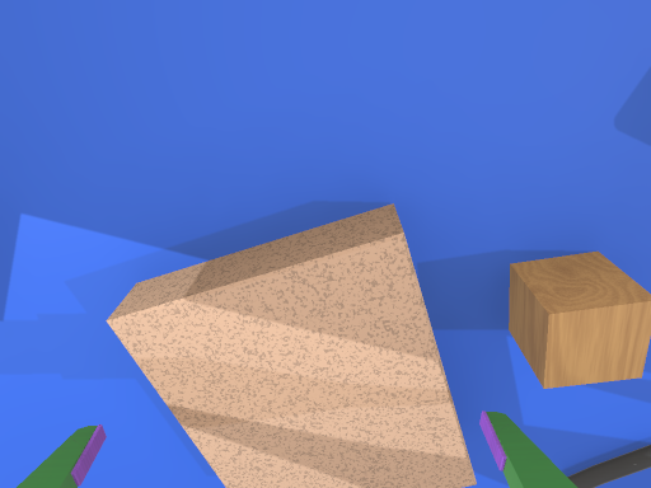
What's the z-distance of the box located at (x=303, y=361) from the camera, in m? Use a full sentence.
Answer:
The box located at (x=303, y=361) has a depth from the camera of 0.119m.
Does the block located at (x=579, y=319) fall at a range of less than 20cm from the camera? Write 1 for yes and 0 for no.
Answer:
1
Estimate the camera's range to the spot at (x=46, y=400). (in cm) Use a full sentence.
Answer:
The spot at (x=46, y=400) appears at a camera distance of 15.9cm.
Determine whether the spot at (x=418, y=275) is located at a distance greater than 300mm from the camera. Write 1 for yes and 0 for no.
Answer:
0
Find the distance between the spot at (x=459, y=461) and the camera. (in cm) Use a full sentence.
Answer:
Relative to the camera, the spot at (x=459, y=461) sits at a depth of 13.8cm.
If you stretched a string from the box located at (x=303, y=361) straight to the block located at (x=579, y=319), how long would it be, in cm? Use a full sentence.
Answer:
Measured point to point, the box located at (x=303, y=361) and the block located at (x=579, y=319) are 7.4cm apart.
